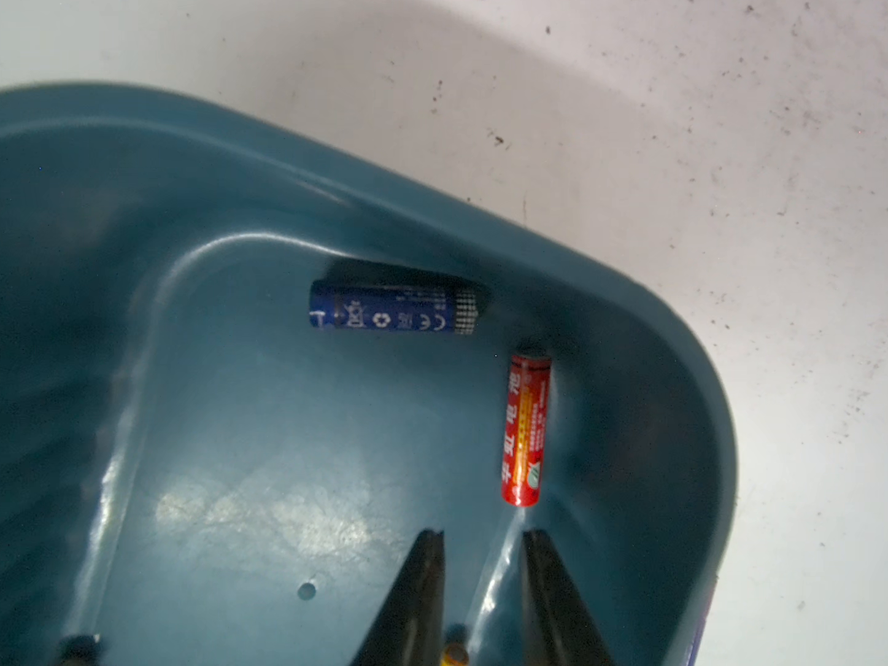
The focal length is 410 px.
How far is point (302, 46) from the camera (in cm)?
11.8
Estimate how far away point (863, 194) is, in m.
0.166
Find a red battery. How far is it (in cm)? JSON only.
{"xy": [531, 367], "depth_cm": 13.6}
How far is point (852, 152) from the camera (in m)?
0.162
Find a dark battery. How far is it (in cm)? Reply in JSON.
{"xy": [343, 306], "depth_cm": 11.9}
